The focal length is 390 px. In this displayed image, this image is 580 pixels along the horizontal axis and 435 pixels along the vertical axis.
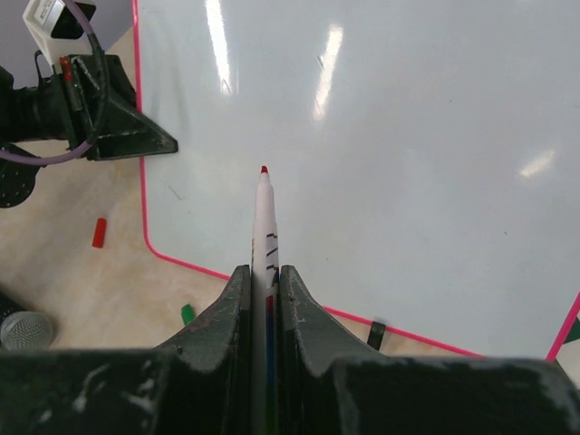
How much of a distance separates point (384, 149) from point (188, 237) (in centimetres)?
22.7

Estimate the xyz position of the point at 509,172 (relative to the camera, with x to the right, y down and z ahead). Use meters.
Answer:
(0.160, -0.033, 0.288)

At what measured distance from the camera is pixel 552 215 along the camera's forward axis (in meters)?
0.286

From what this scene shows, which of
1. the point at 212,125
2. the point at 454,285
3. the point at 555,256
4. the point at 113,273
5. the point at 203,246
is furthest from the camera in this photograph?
the point at 113,273

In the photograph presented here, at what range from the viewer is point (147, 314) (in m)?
0.456

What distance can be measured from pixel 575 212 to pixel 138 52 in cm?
39.1

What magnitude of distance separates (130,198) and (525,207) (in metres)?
0.462

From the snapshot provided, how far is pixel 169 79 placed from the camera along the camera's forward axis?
0.370 metres

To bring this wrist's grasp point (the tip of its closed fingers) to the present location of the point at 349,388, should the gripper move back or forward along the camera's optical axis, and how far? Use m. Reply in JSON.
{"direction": "back", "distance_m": 0.116}

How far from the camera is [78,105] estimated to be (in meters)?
0.362

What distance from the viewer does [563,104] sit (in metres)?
0.267

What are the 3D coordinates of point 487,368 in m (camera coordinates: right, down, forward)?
(0.017, 0.013, 0.035)

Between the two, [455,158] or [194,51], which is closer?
[455,158]

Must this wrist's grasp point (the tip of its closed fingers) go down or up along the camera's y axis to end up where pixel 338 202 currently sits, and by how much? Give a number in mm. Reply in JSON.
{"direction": "up", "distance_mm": 35}

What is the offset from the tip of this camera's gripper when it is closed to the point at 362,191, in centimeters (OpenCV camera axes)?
(7.0, -4.4, 19.2)

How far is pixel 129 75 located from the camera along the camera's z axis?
65.2 centimetres

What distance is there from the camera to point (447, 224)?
1.049 feet

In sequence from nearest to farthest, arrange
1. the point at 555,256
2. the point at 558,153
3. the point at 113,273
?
the point at 558,153, the point at 555,256, the point at 113,273

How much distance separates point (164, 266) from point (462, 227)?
1.114 feet

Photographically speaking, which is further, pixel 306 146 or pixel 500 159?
pixel 306 146

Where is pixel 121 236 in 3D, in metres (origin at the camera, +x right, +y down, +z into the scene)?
(-0.222, 0.026, 0.510)

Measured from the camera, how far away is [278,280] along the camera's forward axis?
12.4cm

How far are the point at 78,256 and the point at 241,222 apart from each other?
0.263m

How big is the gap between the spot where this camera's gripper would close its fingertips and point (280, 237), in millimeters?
244

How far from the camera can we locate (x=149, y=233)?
44.1 centimetres

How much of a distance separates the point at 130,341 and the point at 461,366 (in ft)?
1.559
